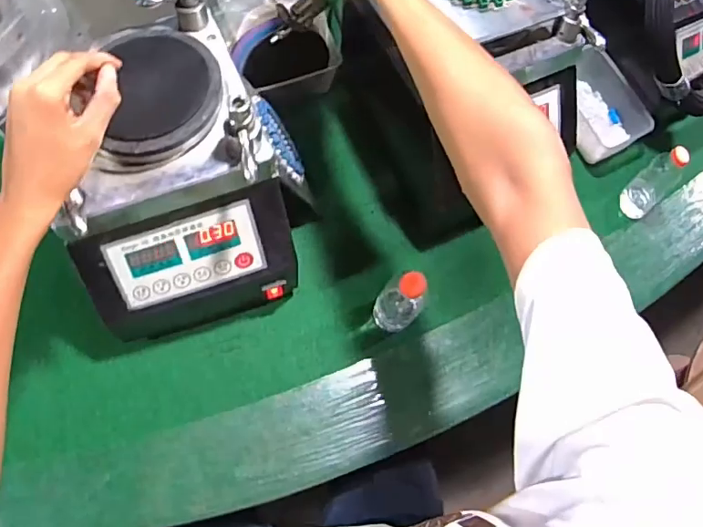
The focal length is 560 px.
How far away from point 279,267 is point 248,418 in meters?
0.184

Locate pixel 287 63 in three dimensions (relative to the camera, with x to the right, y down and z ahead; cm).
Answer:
(-8.2, -26.8, 71.8)

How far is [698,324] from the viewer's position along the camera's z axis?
147.2 cm

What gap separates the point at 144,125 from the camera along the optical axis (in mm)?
461

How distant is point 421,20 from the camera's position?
1.331 ft

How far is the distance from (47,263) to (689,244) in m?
0.916

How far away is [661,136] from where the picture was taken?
81.1 centimetres

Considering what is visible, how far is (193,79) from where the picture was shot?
19.19 inches

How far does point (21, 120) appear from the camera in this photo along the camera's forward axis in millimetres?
352

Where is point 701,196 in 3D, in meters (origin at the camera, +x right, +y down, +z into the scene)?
(0.590, -0.064, 0.799)

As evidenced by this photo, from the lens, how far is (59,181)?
0.371m

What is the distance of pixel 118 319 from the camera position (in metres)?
0.567

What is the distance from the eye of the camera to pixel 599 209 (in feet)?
2.500

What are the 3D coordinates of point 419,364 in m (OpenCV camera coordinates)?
(0.083, 0.122, 0.664)

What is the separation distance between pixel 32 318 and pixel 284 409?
33.7 centimetres

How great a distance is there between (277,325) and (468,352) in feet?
0.777
